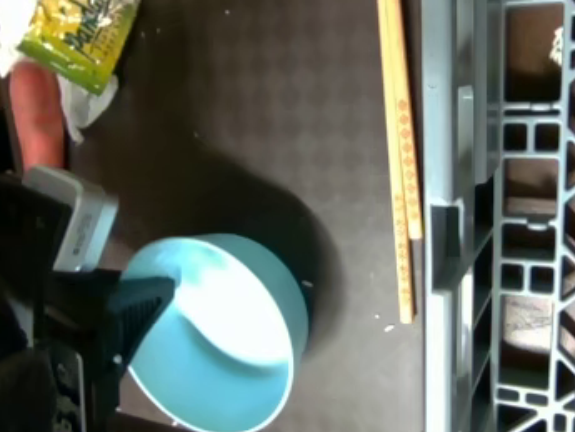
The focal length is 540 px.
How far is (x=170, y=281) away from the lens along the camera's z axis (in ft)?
1.136

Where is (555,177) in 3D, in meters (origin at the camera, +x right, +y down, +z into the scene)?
(0.124, -0.018, 0.238)

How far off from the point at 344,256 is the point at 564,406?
133 mm

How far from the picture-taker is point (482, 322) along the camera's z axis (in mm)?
255

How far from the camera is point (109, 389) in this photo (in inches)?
11.25

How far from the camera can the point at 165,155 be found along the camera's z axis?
0.346 m

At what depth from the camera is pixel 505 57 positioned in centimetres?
23.3

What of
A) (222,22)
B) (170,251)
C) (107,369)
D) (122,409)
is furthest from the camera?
(122,409)

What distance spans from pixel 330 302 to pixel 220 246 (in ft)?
0.235

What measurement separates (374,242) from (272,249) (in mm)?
65

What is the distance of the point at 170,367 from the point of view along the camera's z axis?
0.357 m

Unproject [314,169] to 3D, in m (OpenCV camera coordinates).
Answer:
(0.015, -0.026, 0.299)

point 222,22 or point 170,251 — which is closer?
point 222,22

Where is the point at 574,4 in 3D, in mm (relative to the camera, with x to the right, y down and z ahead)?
(117, -87, 208)

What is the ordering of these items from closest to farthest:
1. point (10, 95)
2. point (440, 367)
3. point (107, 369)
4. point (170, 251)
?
point (440, 367) → point (107, 369) → point (170, 251) → point (10, 95)

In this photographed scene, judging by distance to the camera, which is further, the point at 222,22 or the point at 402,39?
the point at 222,22

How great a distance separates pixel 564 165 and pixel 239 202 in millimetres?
182

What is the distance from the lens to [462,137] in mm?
180

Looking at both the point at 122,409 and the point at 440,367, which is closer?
the point at 440,367

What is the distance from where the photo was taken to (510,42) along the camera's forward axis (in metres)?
0.233

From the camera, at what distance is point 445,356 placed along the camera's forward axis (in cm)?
18.7

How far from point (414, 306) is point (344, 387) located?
2.91 inches

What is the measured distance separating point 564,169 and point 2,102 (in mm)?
378
